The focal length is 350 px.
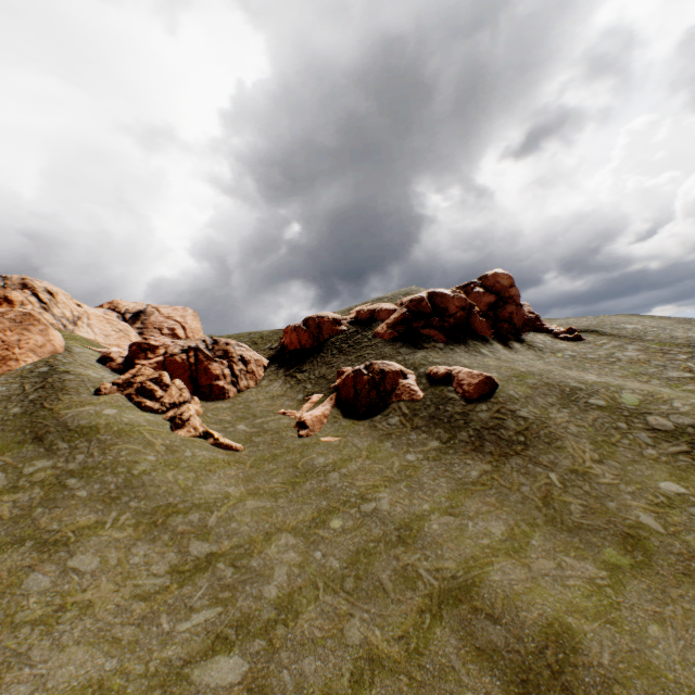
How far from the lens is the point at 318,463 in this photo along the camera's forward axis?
20844 millimetres

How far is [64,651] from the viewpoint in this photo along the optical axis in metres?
10.2

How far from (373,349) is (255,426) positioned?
1308 centimetres

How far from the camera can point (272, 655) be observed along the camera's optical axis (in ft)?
35.2

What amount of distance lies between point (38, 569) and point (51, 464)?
6.16 metres

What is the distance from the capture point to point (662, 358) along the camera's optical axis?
108 feet

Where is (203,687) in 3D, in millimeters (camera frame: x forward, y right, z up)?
(9914, -4105, -9713)

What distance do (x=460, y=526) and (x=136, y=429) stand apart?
1838 cm

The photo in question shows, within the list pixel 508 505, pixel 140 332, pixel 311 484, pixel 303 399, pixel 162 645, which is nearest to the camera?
pixel 162 645

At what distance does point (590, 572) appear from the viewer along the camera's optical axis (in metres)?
12.9

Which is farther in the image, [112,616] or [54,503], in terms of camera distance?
[54,503]

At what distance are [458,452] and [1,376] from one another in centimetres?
3206

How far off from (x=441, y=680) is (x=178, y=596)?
9.08 metres

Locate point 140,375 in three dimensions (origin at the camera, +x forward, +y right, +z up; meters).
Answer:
(26.05, -15.51, -2.08)

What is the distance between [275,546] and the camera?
1471cm

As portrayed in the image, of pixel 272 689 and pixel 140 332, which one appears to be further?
pixel 140 332

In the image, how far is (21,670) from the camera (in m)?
9.55

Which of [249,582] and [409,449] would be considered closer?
[249,582]

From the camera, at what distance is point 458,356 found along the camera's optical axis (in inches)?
1177

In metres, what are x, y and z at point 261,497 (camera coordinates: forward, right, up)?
(17.70, -4.40, -7.66)

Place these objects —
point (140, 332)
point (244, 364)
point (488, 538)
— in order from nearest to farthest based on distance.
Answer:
1. point (488, 538)
2. point (244, 364)
3. point (140, 332)

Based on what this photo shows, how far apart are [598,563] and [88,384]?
3102cm

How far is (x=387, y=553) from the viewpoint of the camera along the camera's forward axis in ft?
46.6
